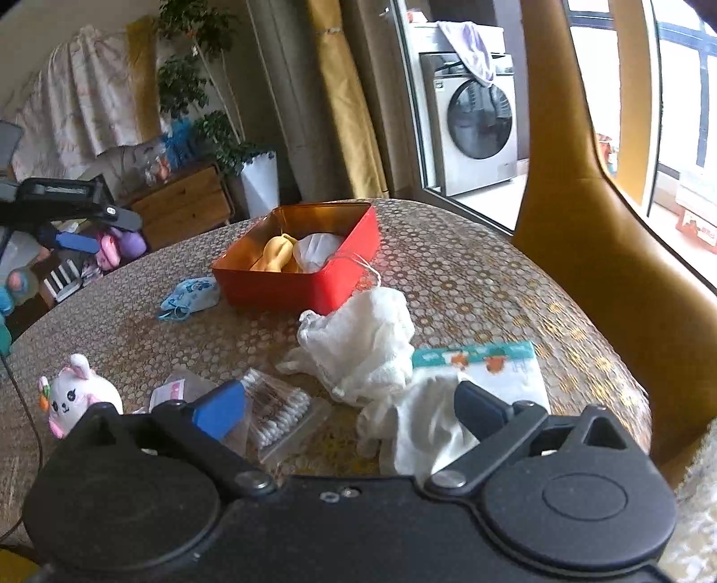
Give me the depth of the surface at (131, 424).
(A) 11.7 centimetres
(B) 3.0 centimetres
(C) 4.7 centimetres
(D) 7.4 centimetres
(D) 7.4 centimetres
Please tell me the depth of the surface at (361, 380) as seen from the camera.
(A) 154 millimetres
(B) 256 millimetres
(B) 256 millimetres
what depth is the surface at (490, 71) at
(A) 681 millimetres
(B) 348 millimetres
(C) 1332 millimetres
(C) 1332 millimetres
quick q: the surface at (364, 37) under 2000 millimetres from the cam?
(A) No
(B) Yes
(B) Yes
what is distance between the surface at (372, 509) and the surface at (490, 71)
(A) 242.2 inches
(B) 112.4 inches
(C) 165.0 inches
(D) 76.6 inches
(D) 76.6 inches
